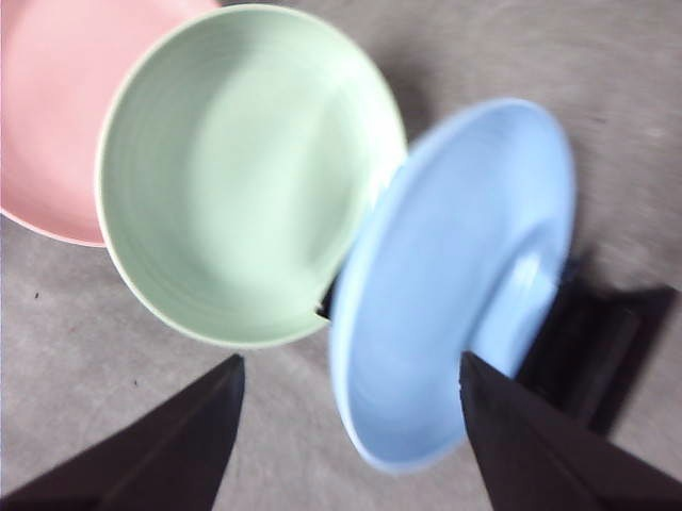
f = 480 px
Relative to the gripper, the green plate seen at (252, 144) is on the left.
Getting the TCP in line with the pink plate seen at (69, 50) takes 19 cm left and 8 cm up.
From where the picture was taken, the green plate seen at (252, 144) is about 30 cm away.
In gripper coordinates, the vertical delta from the gripper's pointing axis to the green plate seen at (252, 144) is 3 cm up.
